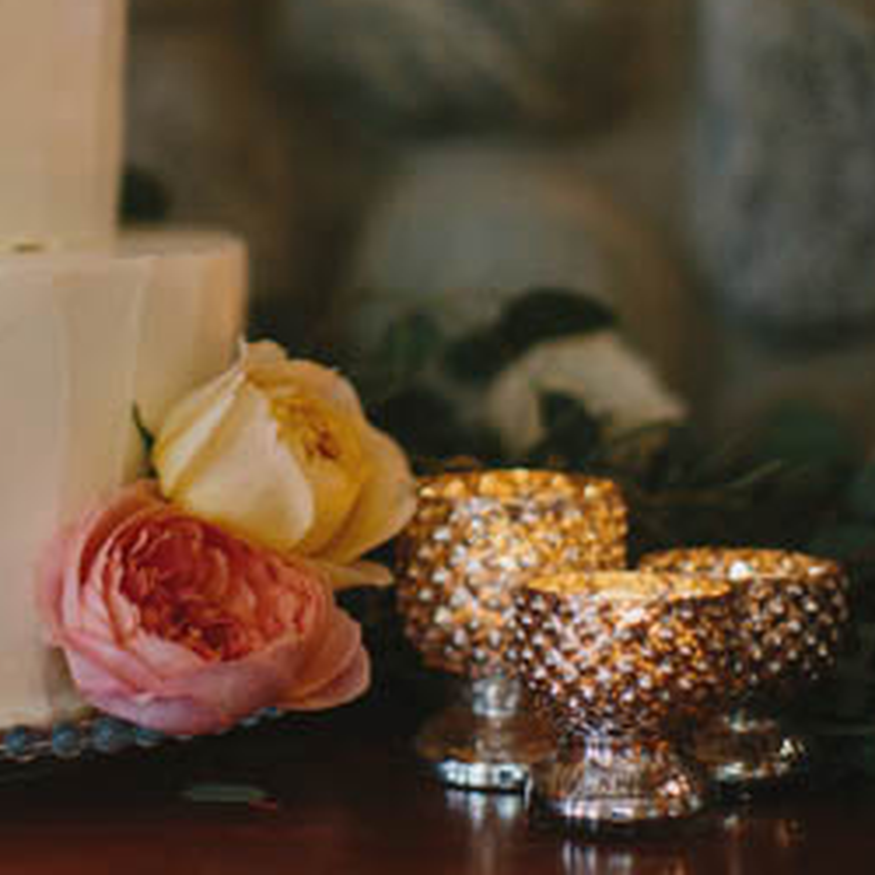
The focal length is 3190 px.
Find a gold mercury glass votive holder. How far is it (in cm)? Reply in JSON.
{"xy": [477, 603], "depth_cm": 79.9}
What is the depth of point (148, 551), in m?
0.779
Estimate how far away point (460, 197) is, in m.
1.025
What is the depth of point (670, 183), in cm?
102.1
